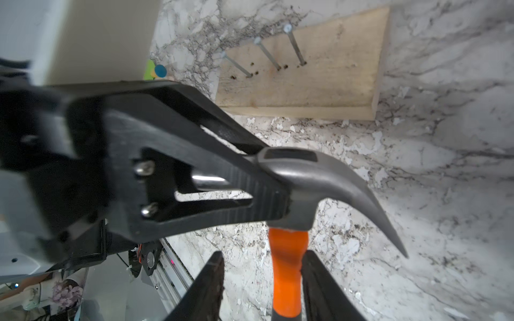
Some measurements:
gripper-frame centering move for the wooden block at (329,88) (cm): right 6.4 / up 6.8
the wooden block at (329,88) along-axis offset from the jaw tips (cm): 11.5
